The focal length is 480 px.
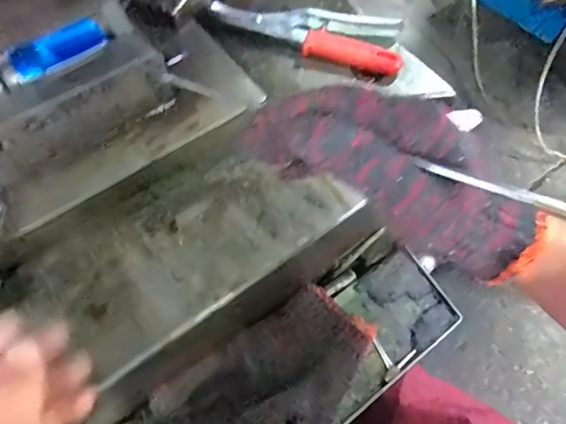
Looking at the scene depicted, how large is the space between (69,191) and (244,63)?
0.199 meters

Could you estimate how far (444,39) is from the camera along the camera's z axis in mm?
1666

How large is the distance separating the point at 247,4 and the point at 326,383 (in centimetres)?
36.8

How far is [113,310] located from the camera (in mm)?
336

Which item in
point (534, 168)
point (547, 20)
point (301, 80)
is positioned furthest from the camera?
point (547, 20)

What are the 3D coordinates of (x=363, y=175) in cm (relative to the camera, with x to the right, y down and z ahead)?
(4.0, -1.8, 23.9)

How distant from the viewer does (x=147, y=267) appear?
353 millimetres

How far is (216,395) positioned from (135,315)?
0.128 meters

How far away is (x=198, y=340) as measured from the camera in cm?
41.8

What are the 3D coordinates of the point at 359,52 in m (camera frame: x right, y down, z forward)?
(0.070, -0.146, 0.441)

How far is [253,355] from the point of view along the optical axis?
0.432 meters

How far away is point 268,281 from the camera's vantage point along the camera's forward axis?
440 mm

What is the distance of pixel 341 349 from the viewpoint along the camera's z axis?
0.442 meters

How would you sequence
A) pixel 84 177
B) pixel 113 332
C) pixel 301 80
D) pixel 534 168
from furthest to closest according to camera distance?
pixel 534 168, pixel 301 80, pixel 84 177, pixel 113 332

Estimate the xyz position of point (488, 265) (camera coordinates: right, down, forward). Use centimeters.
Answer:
(11.4, 3.0, 26.7)

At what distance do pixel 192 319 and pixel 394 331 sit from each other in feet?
0.776

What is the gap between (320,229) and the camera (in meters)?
0.365

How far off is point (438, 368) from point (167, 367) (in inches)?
36.35

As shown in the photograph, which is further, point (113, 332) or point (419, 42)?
point (419, 42)

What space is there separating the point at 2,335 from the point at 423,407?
45.5cm

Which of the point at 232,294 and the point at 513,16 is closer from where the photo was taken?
the point at 232,294

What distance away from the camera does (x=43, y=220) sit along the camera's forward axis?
1.135 ft

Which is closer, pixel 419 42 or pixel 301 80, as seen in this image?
pixel 301 80
